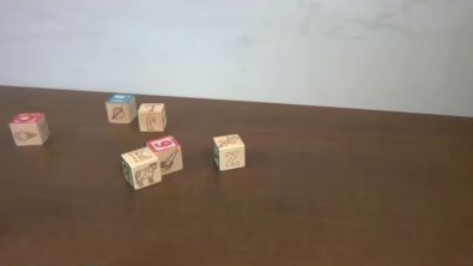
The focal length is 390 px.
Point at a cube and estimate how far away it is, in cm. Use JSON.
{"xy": [140, 159], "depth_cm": 41.0}
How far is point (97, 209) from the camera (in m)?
0.384
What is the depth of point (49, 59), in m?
0.631
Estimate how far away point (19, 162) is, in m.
0.447
